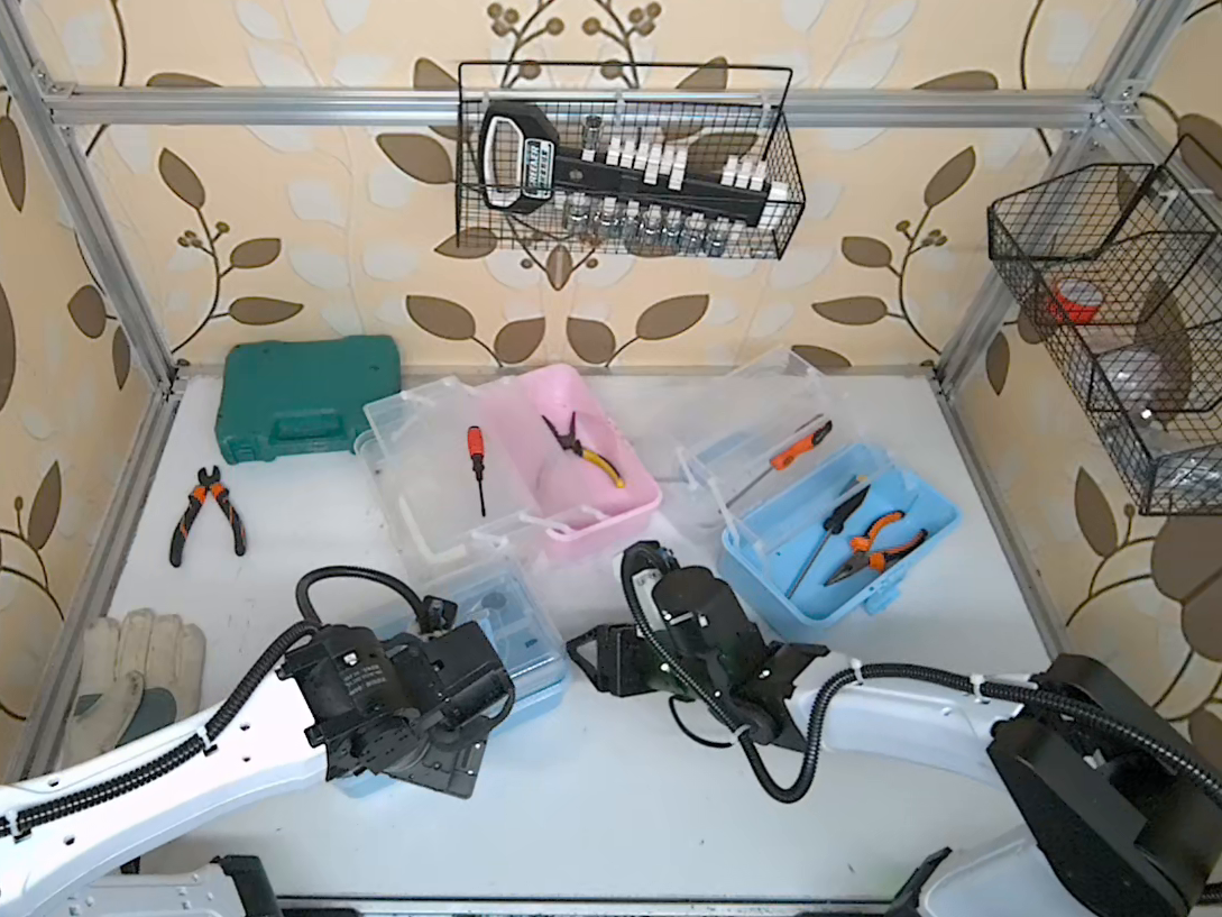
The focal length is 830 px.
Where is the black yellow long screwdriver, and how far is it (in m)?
(834, 524), 1.041 m
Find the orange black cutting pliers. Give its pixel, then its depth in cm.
(210, 484), 108.5 cm
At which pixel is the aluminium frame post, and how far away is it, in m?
(18, 43), 0.875 m
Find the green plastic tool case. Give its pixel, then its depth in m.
(277, 395), 1.144 m
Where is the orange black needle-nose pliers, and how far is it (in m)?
(860, 552), 1.013 m
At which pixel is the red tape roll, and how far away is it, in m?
(1076, 301), 0.820 m
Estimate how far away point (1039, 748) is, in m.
0.457
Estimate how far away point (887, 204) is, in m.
1.049
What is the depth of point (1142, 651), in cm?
89.2
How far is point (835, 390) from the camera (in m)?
1.218
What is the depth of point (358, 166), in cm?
101.0
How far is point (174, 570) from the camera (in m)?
1.011
